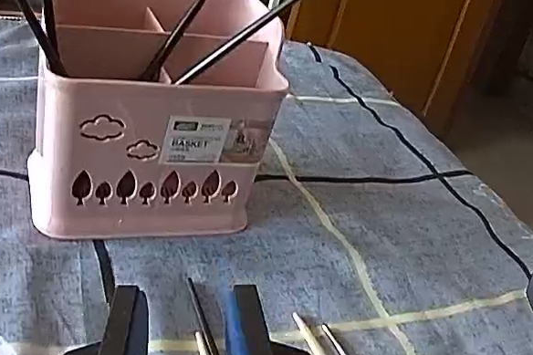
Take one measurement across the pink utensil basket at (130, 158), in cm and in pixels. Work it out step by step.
Actual size ≈ 14.2 cm
Opposite edges: (37, 103), (271, 128)
Size in the image = √((271 - 37)² + (128 - 103)²) = 235 px
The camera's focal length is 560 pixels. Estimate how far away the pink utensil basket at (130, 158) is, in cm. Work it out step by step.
Distance from the camera = focal length · actual size / size in the image = 560 · 14.2 / 235 = 33.8 cm
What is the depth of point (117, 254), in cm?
33.9
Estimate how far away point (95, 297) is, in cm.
30.7
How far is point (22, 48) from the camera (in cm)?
55.1
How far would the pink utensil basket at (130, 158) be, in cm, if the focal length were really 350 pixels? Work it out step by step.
Distance from the camera = focal length · actual size / size in the image = 350 · 14.2 / 235 = 21.1 cm
